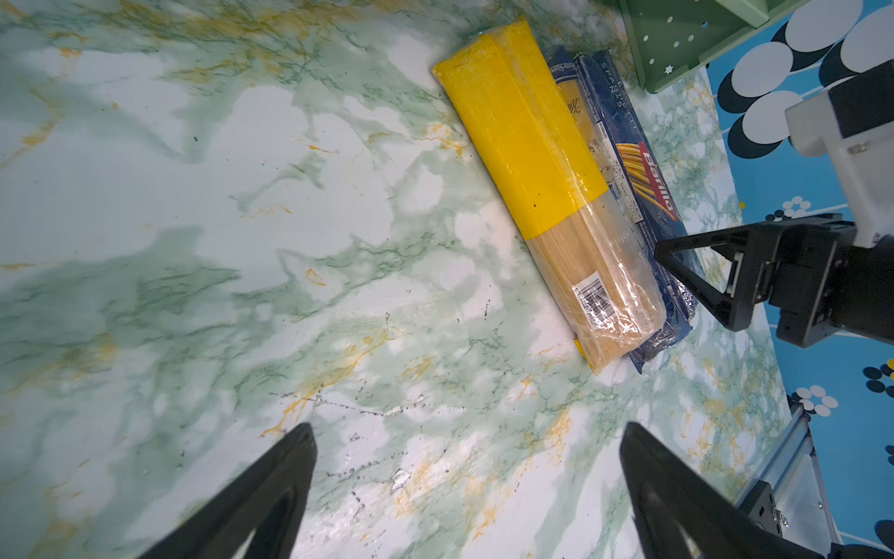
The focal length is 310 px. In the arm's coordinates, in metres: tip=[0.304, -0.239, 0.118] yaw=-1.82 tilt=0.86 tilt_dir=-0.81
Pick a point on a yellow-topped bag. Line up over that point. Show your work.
Yellow-topped bag: pixel (495, 78)
Where the gripper would land: (368, 391)
Gap right in the image: about 0.069 m
Gap up in the image: about 0.202 m
Image right, in the arm's axes = (cos(yaw), sin(yaw)) = (cos(-1.82), sin(-1.82)) = (-0.247, -0.969)
Image up, in the arm's axes = (-sin(yaw), cos(yaw)) = (0.969, -0.247)
Move = gap right * image right + gap up * image up = 0.069 * (-0.247, -0.969) + 0.202 * (0.969, -0.247) = (0.179, -0.117) m
Target = tip + move = (0.304, -0.239) + (0.179, -0.117) = (0.483, -0.356) m
Length of the move = sqrt(0.179^2 + (-0.117)^2) = 0.214 m
Already lined up (within 0.02 m)? 0.214 >= 0.02, so no
